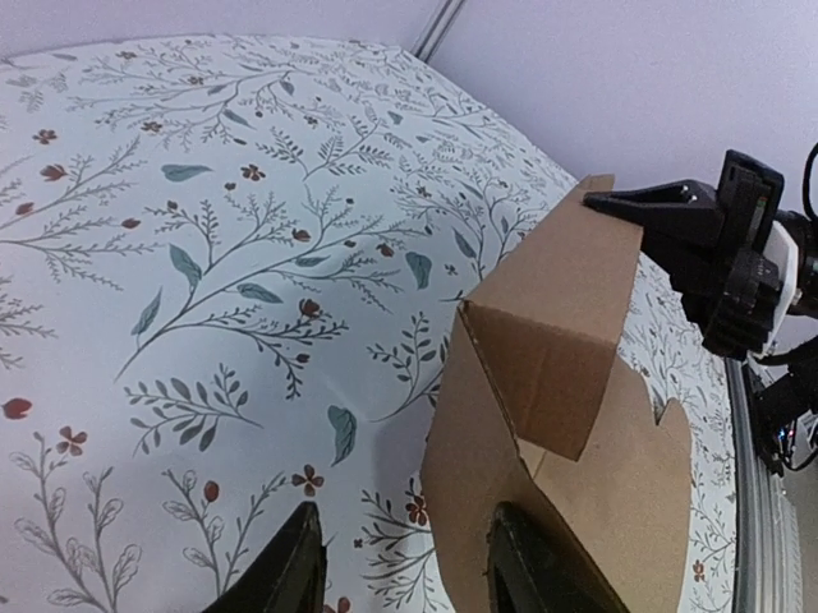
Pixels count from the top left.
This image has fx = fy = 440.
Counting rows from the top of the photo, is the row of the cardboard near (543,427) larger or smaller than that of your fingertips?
smaller
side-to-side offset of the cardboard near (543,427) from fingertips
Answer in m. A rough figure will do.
0.04 m to the right
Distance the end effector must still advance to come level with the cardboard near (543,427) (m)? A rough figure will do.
0.04 m
